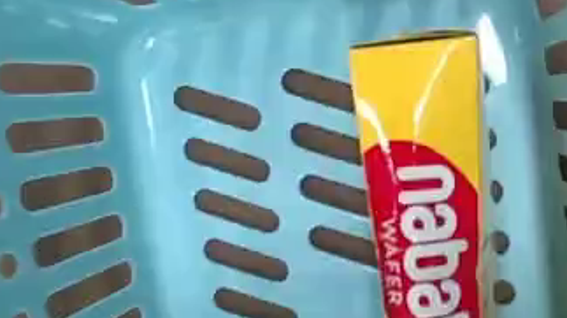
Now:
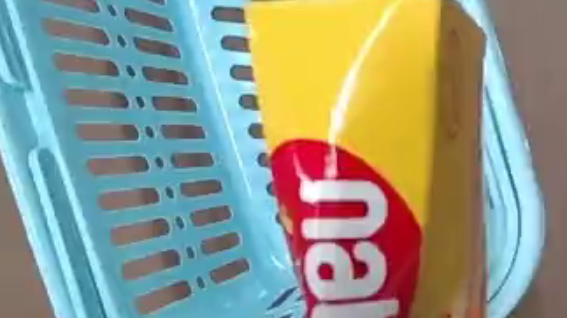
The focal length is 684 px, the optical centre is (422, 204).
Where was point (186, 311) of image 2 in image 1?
out of view
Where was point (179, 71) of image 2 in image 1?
[118, 260]
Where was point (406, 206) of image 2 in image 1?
moved
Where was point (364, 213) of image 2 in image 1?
moved
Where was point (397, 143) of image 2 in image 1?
moved
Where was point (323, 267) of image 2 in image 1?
moved
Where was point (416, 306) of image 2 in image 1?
moved
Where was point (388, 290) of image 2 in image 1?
moved
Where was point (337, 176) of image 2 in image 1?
moved
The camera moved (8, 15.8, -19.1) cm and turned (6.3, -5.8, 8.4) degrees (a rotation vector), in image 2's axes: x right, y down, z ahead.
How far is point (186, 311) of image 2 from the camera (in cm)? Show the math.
Match in image 1: out of view, so can't triangulate
Depth ≈ 38.5 cm
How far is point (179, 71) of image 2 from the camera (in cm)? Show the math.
Match in image 1: (118, 260)
Lens distortion: small
Without the rotation = (118, 260) rotated by (-6.3, 5.8, -8.4) degrees = (209, 371)
Parallax in y = 371 - 71 = 300 px
Pixels from centre = 371 - 204 = 167 px
Depth = (focal length * move down - pixels from centre * move ahead) / parallax = (684 * 15.8 - 167 * (-19.1)) / 300 = (10807.2 - (-3189.7)) / 300 = 13996.9 / 300 = 46.7 cm
